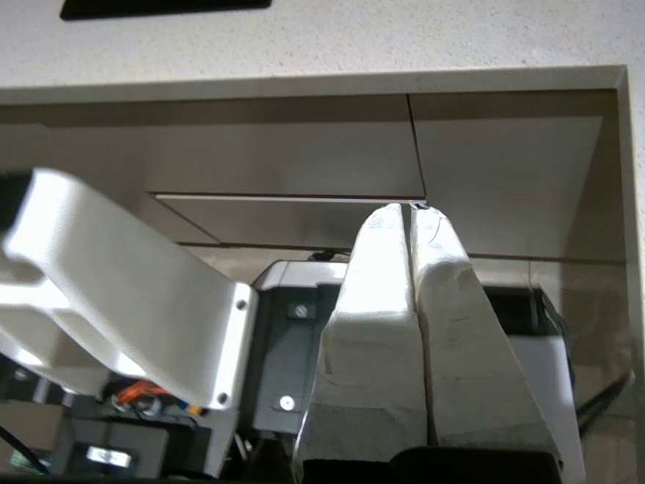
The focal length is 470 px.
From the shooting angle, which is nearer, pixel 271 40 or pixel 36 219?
pixel 36 219

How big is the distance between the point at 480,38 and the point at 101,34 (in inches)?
19.96

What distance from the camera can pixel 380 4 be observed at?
0.547 meters

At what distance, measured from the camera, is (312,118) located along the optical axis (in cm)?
62.5

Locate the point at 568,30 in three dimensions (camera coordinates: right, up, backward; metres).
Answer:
(0.253, 0.218, -0.469)

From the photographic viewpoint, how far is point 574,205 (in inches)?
29.18

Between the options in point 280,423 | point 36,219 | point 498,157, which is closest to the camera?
point 36,219

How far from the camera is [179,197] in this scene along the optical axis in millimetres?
1032

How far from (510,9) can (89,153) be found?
71.3cm

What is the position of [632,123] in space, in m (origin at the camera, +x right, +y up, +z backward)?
(0.292, 0.112, -0.424)

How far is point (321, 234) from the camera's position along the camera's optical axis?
114.5 centimetres

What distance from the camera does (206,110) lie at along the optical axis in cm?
64.9

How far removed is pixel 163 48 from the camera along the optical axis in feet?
2.071

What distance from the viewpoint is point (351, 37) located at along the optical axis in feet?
1.788

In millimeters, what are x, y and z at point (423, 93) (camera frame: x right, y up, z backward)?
(116, 170, -537)

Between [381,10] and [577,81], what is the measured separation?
232mm

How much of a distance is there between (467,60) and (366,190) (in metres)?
0.367

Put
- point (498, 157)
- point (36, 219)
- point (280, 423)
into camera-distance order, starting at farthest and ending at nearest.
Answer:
point (498, 157), point (280, 423), point (36, 219)

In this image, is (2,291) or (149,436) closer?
(2,291)

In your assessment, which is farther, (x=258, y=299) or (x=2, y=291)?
(x=258, y=299)

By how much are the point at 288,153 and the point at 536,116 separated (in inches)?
14.40

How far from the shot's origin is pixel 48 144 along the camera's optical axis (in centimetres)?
83.8

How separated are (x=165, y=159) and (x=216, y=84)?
281mm
